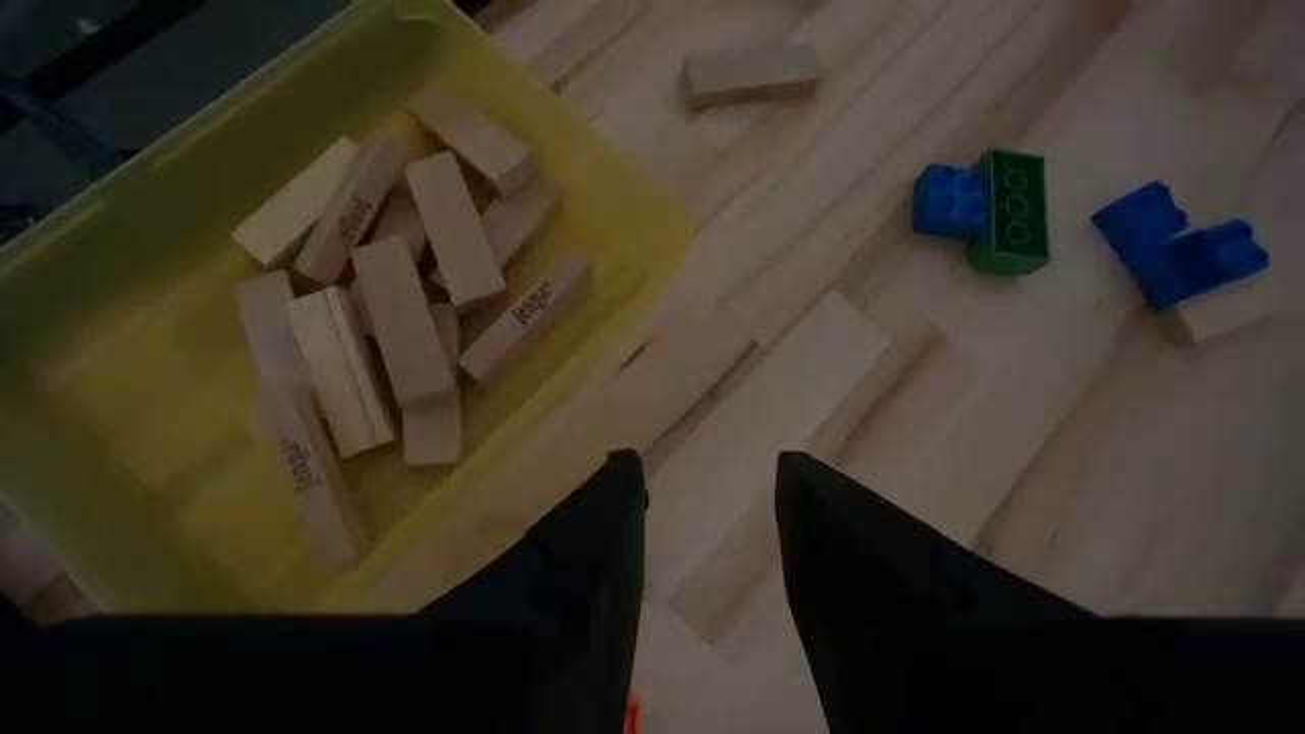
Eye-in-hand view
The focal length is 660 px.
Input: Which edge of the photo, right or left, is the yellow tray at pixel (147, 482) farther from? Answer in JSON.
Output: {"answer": "right"}
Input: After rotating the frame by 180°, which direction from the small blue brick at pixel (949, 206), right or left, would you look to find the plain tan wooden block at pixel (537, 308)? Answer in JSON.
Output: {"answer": "right"}
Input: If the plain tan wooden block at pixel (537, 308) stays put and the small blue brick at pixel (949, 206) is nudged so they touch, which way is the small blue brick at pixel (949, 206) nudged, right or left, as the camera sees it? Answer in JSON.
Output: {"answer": "left"}
